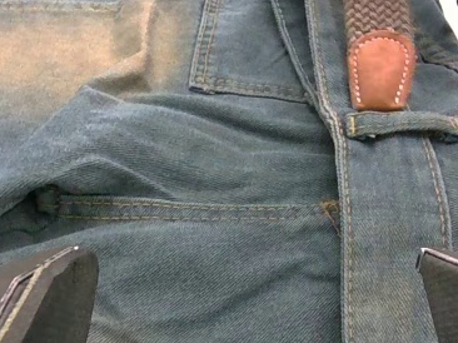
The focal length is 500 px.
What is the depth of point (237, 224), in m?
0.228
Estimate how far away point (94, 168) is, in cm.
21.3
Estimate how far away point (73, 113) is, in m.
0.239
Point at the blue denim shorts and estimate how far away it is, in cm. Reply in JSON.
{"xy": [132, 102], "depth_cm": 25.2}
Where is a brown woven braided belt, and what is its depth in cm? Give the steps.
Pixel: (379, 30)
Endpoints: (349, 46), (414, 43)
Size in pixels = sqrt((414 - 349)^2 + (46 - 43)^2) = 65 px
Physical size ≈ 2.9 cm
Depth = focal length * physical size / size in pixels = 500 * 2.9 / 65 = 22.3 cm
